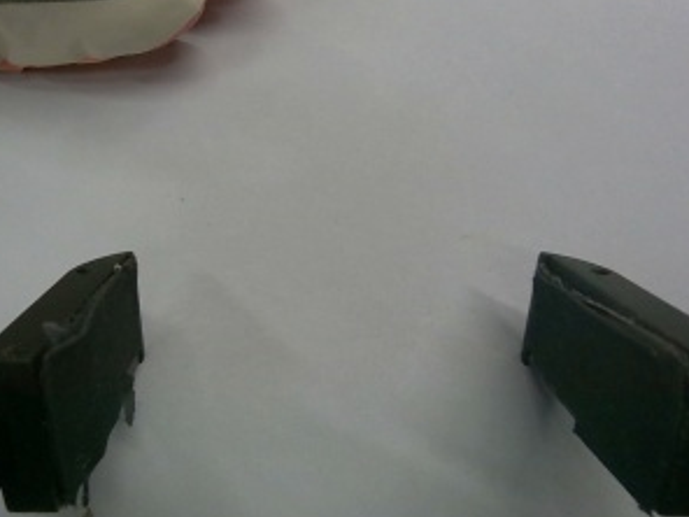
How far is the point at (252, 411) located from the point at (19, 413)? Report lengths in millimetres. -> Close to 62 millimetres.
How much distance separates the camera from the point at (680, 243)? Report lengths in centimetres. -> Estimated at 15.4 centimetres.
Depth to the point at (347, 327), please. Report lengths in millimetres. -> 129 millimetres or so.
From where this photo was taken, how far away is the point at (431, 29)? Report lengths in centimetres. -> The camera is 18.5 centimetres from the point at (431, 29).
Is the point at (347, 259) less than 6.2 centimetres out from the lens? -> No
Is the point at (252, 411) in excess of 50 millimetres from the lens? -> Yes
